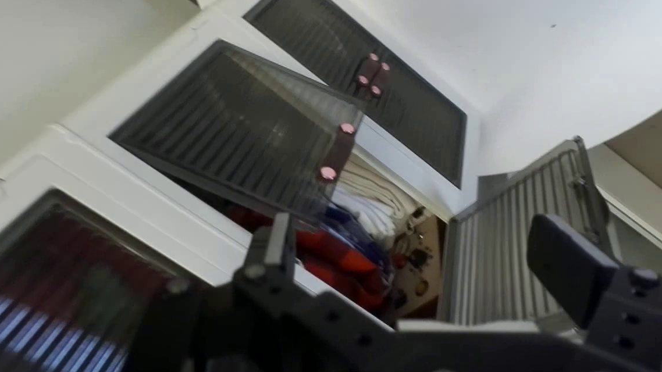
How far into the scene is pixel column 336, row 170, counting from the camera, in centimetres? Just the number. 49.8
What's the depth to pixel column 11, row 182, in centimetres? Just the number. 30.1
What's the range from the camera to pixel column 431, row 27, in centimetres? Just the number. 73.6
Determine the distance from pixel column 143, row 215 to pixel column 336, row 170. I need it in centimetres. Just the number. 22.3
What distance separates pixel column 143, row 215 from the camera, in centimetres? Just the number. 34.7
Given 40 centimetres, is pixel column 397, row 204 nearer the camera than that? no
